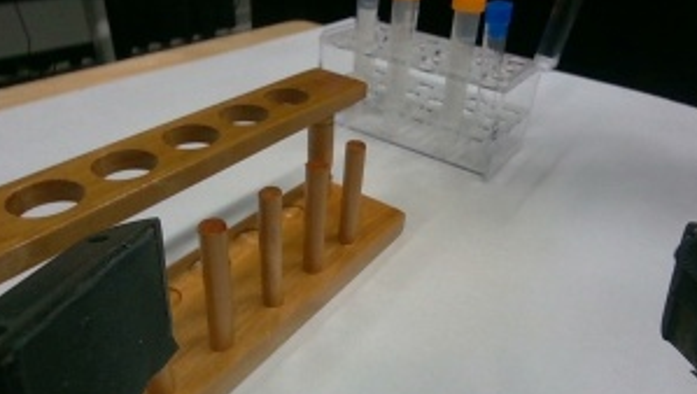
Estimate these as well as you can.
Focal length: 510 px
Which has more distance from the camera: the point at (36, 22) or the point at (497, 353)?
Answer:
The point at (36, 22).
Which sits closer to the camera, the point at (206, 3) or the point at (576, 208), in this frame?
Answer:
The point at (576, 208).
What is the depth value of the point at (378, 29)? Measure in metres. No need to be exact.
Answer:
0.43 meters.
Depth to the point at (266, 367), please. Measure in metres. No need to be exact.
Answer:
0.22 meters.
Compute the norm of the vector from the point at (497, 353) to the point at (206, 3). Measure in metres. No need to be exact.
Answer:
2.68 meters.
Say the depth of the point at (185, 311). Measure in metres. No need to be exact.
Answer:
0.22 meters.
